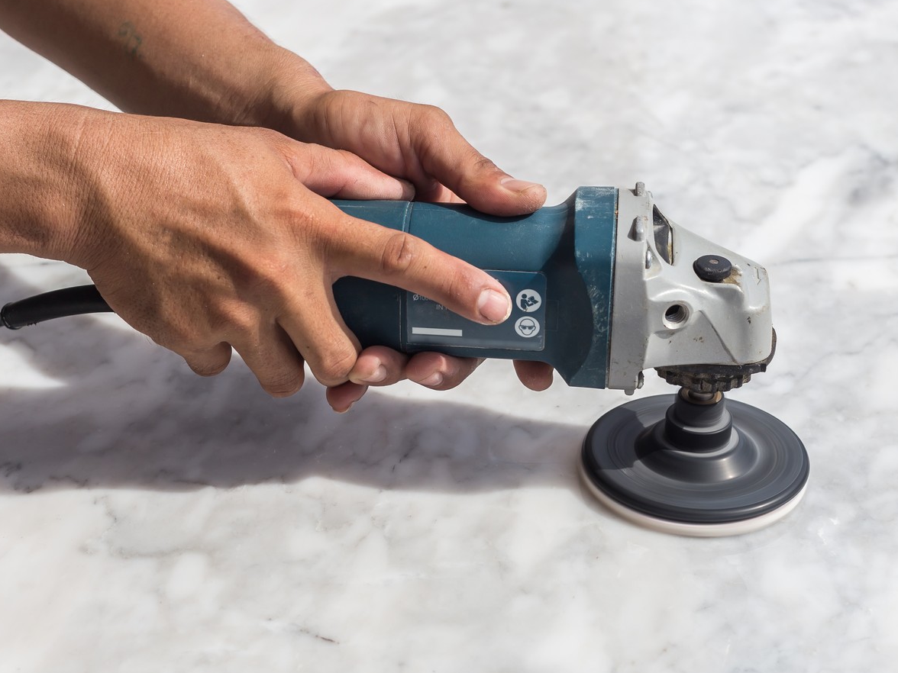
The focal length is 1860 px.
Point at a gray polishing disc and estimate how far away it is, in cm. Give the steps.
Pixel: (696, 464)
Opposite edges: (582, 455), (808, 475)
Apparent size = √((808 - 582)² + (475 - 455)²) = 227 px
Actual size ≈ 10.4 cm
Distance = focal length · actual size / apparent size = 1860 · 10.4 / 227 = 85.2 cm
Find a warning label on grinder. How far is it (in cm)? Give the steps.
Pixel: (475, 335)
Opposite edges: (405, 332), (545, 308)
Apparent size = √((545 - 405)² + (332 - 308)²) = 142 px
Actual size ≈ 6.3 cm
Distance = focal length · actual size / apparent size = 1860 · 6.3 / 142 = 82.5 cm
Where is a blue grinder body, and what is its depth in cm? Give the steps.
Pixel: (526, 269)
Opposite edges: (335, 284), (611, 284)
Apparent size = 611 - 335 = 276 px
Actual size ≈ 12.1 cm
Distance = focal length · actual size / apparent size = 1860 · 12.1 / 276 = 81.5 cm
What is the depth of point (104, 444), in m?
0.902
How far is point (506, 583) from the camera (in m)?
0.820
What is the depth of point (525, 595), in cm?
81.3
